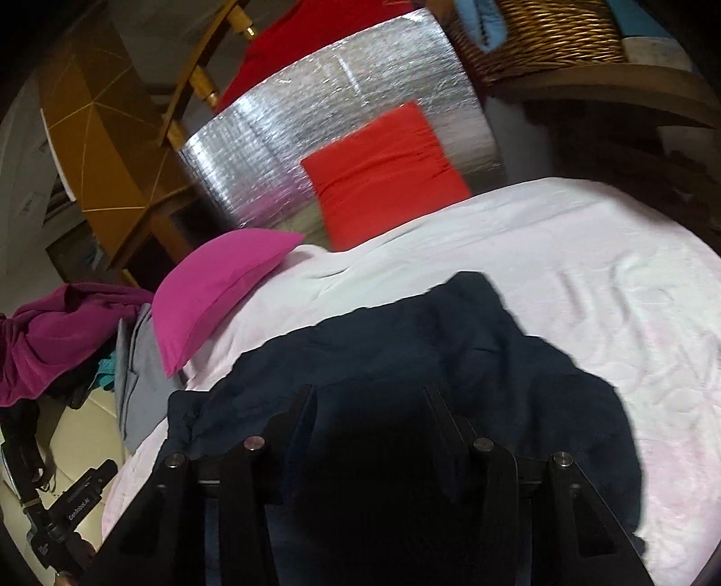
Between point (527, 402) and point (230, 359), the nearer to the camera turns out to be point (527, 402).
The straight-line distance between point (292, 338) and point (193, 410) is 19.5cm.
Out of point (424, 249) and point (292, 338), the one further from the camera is point (424, 249).
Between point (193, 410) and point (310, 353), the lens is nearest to point (310, 353).
